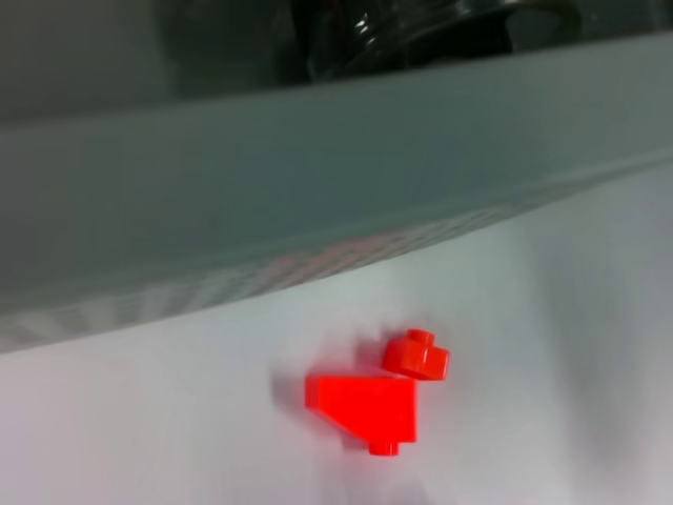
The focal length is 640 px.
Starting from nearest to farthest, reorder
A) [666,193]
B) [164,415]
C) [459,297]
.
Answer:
[164,415], [459,297], [666,193]

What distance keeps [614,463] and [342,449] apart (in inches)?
3.91

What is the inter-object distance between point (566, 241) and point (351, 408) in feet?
0.343

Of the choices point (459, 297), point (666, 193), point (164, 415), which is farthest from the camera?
point (666, 193)

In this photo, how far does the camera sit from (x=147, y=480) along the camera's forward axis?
17.9 centimetres

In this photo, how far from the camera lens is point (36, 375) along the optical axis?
176mm

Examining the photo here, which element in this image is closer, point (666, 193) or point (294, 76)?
point (294, 76)

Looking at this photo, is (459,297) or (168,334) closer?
(168,334)

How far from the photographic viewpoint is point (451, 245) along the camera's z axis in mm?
220

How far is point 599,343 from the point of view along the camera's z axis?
0.231 metres

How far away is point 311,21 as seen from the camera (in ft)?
0.556

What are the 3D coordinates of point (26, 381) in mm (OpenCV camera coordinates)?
(-82, 34, 175)

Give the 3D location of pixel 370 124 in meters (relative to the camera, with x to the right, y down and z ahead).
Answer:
(0.003, -0.009, 0.045)

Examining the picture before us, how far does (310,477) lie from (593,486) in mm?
100

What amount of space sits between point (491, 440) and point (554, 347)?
4.0cm

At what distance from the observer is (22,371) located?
0.175 meters

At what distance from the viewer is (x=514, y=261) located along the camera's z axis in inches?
8.90

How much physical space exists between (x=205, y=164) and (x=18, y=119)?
0.164 m

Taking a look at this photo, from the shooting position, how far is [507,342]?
220 mm

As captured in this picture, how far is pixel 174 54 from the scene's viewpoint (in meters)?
0.198

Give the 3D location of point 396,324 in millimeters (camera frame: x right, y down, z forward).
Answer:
(22, 22, 210)
